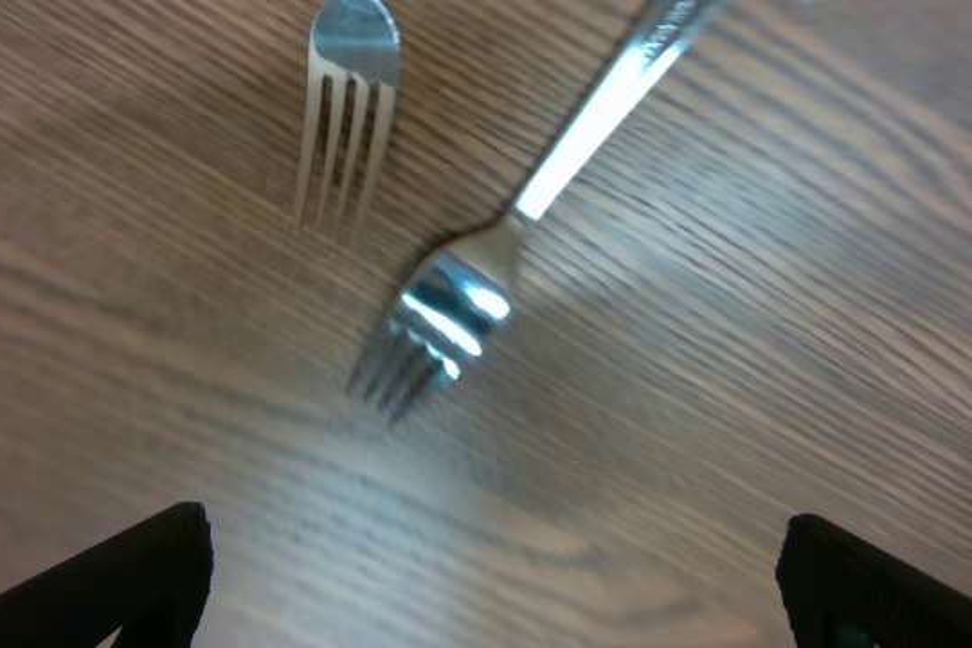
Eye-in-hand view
### Quick one, camera's view: which side of the metal utensil handle at <663, 36> is closer to the gripper, right or left?
left

### Suppose this photo were printed on window glass so it reads correctly from indoors. Seen from indoors, is the metal utensil handle at <663, 36> to the left or right of the metal fork at <450, 308>?
right

